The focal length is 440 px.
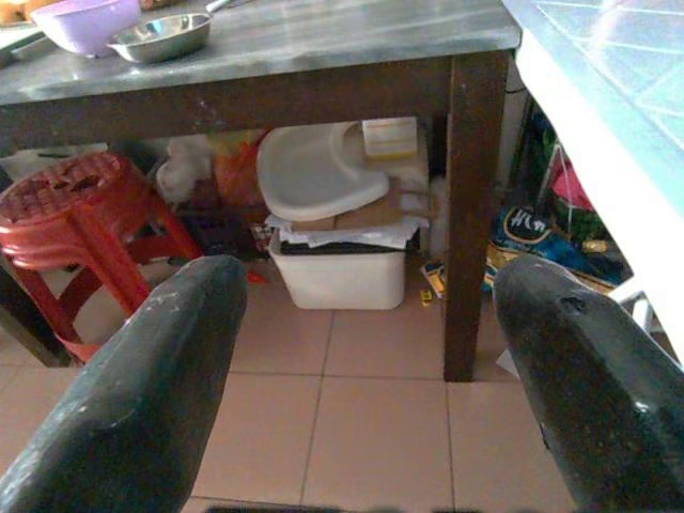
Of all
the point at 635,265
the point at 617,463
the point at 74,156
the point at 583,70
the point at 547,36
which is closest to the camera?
the point at 617,463

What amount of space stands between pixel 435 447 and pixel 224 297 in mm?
868

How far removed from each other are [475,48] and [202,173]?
3.095 feet

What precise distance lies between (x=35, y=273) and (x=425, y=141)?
91.8cm

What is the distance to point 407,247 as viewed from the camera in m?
0.967

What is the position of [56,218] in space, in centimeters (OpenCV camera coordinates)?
(-54.2, -7.6, 81.3)

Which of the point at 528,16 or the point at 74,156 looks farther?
the point at 74,156

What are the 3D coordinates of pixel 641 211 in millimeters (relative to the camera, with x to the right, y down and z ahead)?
(146, -24, 219)

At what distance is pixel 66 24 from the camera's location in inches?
22.18

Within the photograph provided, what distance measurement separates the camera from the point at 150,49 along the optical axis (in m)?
0.521

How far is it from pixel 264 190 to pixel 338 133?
0.892 ft

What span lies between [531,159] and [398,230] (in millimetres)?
438

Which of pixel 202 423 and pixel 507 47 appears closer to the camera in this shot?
pixel 202 423

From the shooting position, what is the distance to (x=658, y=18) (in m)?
0.402

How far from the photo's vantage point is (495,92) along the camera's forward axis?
497 millimetres

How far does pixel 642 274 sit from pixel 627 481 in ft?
0.601

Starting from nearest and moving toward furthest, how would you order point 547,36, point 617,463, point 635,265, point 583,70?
point 617,463 → point 635,265 → point 583,70 → point 547,36

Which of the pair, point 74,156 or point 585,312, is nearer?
point 585,312

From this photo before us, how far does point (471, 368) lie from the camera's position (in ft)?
3.003

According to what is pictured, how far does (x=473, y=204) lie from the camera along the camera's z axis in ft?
2.015

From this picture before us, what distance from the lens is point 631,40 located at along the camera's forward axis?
372 mm

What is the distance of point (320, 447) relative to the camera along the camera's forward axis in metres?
0.886

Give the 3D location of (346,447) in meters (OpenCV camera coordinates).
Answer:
(-0.002, 0.375, 0.878)
